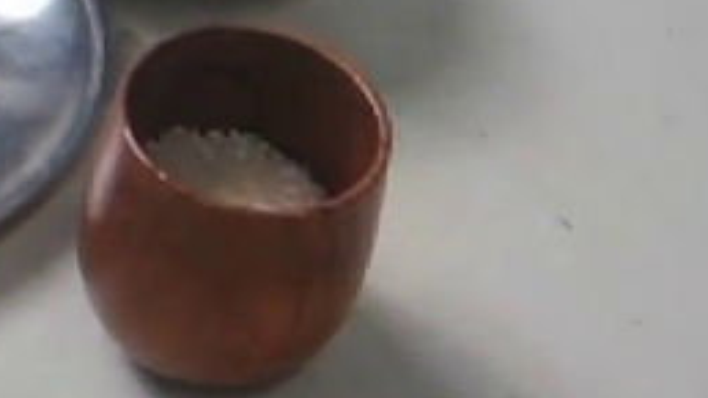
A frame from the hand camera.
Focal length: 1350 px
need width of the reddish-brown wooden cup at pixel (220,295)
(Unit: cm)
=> 7.0 centimeters
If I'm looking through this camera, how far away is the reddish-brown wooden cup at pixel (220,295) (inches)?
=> 12.3 inches
